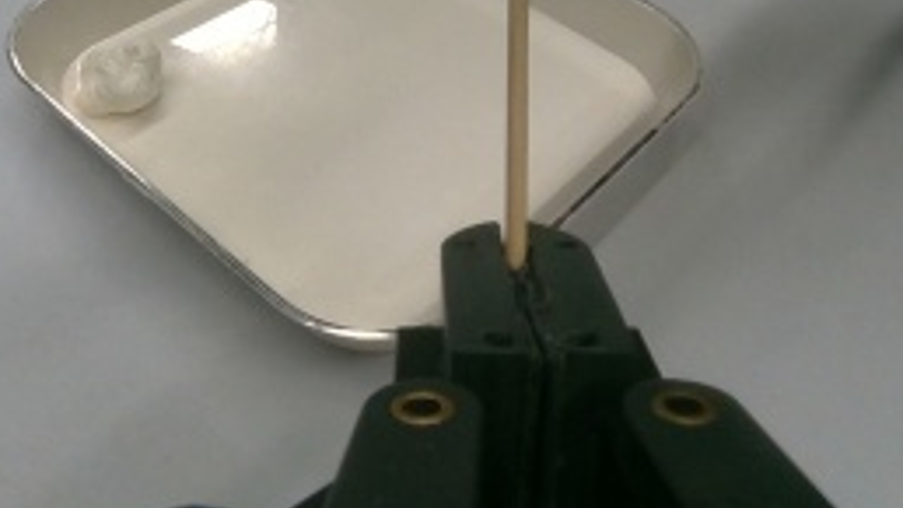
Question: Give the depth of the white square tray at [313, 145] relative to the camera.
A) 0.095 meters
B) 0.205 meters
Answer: B

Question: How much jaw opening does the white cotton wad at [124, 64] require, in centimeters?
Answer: 2.0 centimeters

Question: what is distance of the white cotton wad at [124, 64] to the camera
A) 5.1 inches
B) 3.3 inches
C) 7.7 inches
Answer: C

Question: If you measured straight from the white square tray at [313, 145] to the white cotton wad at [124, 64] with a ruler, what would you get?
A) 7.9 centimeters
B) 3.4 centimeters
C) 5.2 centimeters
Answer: C

